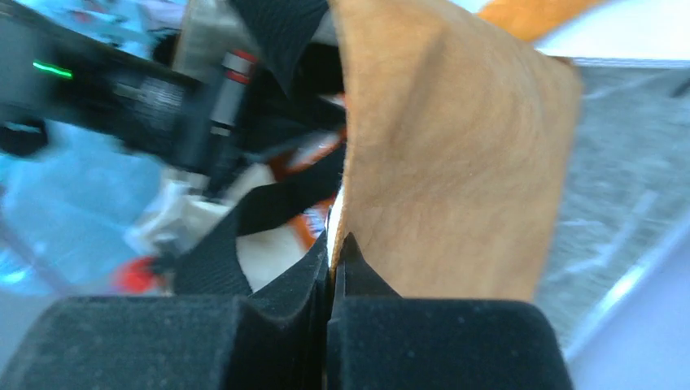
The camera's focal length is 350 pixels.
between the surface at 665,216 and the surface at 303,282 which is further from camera The surface at 665,216
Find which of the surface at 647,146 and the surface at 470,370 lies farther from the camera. The surface at 647,146
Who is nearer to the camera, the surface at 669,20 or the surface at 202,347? The surface at 202,347
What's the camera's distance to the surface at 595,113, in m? 0.385 m
